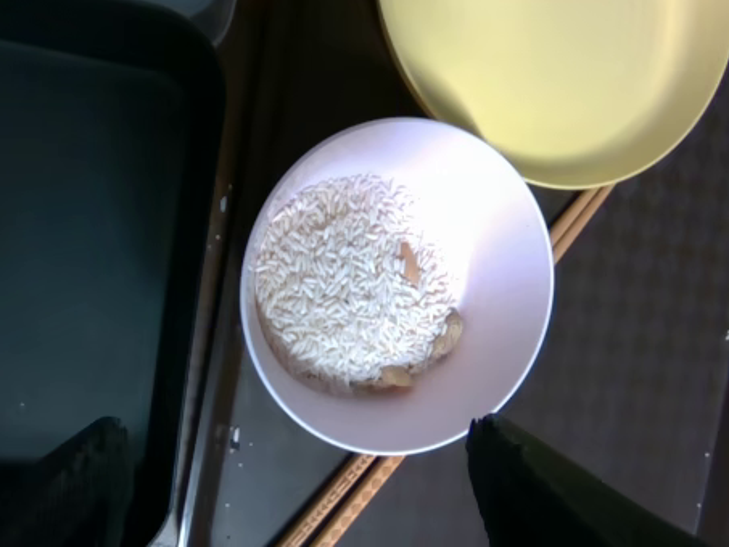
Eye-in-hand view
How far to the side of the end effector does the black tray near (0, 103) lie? About 109mm left.
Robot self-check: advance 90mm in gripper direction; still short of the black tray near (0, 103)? yes
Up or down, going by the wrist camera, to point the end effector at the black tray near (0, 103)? The answer is up.
